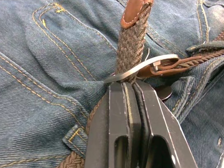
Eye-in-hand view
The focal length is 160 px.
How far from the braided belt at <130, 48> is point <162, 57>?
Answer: Straight line: 2.0 cm.
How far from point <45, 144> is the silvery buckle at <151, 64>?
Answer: Straight line: 7.3 cm.
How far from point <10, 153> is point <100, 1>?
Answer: Straight line: 17.7 cm.
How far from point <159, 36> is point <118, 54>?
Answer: Straight line: 9.8 cm.
